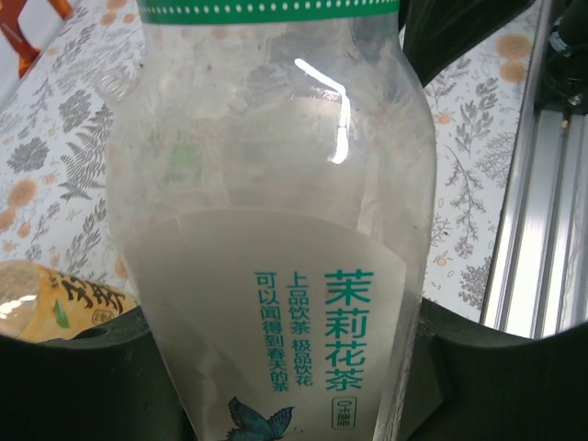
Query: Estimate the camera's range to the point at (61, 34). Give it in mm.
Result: 594 millimetres, roughly.
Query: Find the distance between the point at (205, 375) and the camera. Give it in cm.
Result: About 7.4 centimetres.
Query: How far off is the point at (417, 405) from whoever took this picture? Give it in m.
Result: Approximately 0.076 metres.
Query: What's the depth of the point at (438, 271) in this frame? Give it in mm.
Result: It's about 356 millimetres away.
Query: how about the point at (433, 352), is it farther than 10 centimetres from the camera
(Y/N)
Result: N.
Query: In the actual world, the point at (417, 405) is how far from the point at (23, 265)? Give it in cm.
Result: Approximately 25.8 centimetres.
